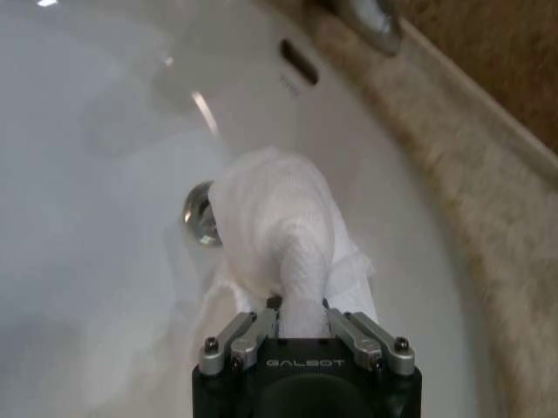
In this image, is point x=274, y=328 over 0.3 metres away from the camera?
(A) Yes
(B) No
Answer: B
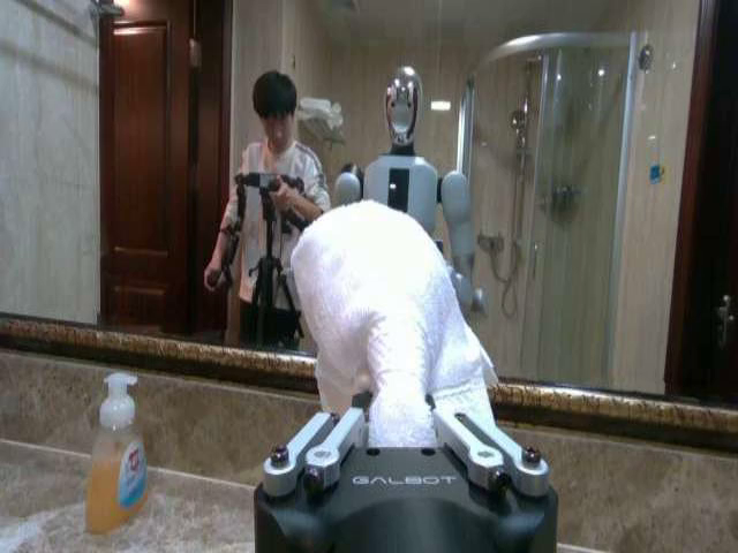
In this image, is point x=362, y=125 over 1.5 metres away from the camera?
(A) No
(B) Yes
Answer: B
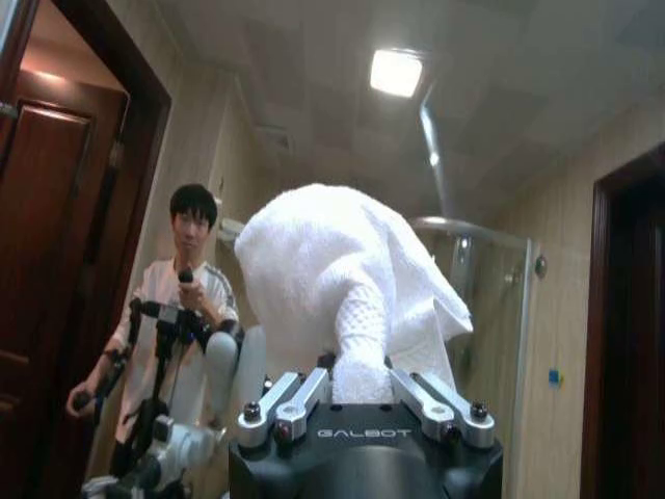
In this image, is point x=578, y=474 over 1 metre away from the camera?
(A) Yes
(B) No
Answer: A
